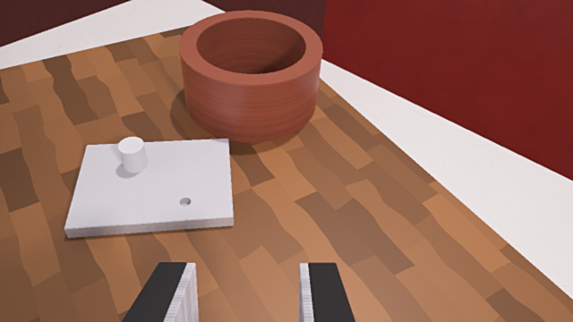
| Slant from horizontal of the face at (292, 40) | 90° |
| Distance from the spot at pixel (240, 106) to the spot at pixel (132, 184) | 3.2 in |
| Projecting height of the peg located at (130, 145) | 0.6 in |
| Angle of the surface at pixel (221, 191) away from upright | 90° |
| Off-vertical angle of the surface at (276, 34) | 0° |
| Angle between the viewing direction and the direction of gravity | 45° |
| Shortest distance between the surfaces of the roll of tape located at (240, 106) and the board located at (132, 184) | 0.3 in |
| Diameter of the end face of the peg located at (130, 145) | 0.6 in |
